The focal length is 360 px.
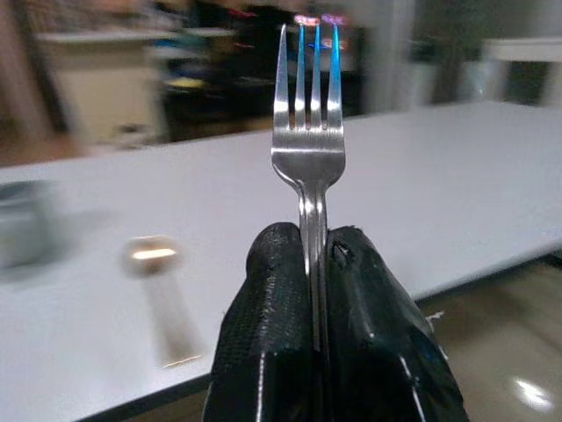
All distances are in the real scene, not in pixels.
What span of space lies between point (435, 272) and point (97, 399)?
32.1 centimetres

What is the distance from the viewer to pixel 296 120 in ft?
0.405

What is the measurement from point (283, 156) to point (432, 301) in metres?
0.308

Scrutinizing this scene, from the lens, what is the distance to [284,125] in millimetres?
123

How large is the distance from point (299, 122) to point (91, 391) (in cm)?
25.3

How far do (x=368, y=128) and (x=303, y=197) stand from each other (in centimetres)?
80.6

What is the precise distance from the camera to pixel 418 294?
14.04 inches

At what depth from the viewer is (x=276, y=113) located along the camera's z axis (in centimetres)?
12.5

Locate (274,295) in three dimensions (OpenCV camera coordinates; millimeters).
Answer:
(-2, 16, 65)

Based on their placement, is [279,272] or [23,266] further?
[23,266]

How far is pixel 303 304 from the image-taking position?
6.6 cm

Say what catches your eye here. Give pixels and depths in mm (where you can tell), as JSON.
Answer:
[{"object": "spoon", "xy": [158, 289]}, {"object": "cup", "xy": [18, 232]}, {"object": "silver fork", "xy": [307, 149], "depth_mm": 119}]

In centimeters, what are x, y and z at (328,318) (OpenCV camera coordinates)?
(0.9, 2.1, 7.0)

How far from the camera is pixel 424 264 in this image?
1.257 ft

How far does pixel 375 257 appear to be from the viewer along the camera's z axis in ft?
0.249

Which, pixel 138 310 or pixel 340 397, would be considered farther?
pixel 138 310

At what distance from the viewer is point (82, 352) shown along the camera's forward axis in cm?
28.6

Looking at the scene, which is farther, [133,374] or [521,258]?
[521,258]
